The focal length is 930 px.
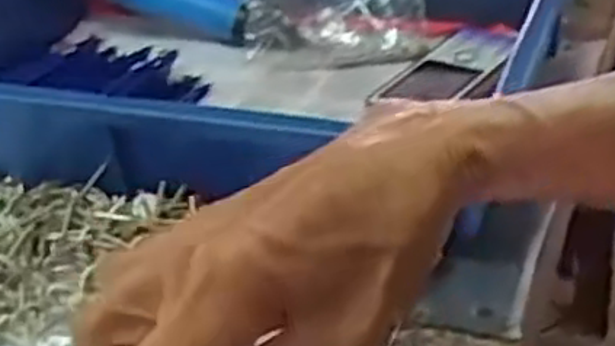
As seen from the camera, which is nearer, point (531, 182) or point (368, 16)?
point (531, 182)

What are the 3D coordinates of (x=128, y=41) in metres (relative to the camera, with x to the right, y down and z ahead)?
(-0.158, -0.116, 0.812)

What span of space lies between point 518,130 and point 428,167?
39 millimetres

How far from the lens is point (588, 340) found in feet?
4.790

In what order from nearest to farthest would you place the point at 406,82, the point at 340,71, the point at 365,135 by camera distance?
1. the point at 365,135
2. the point at 406,82
3. the point at 340,71

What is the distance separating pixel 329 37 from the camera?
0.710m

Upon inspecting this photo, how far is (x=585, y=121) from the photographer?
30.0 cm

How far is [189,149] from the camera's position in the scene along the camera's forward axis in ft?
1.664

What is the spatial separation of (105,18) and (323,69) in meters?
0.226

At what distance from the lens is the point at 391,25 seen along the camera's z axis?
0.707 m

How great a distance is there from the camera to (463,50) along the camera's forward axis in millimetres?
654

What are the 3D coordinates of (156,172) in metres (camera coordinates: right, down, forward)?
(-0.088, 0.000, 0.537)

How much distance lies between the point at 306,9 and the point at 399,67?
84 mm

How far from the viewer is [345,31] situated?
2.337 ft

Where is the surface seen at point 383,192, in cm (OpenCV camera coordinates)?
(2.1, 0.5, 25.4)

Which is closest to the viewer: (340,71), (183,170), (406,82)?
(183,170)

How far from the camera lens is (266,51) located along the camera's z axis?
722mm

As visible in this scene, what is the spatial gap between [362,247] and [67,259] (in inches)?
11.60

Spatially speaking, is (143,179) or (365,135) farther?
(143,179)

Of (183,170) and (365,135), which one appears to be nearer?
(365,135)

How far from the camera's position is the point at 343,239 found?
0.806 feet

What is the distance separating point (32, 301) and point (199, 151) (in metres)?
0.118

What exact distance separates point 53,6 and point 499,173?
59.9cm
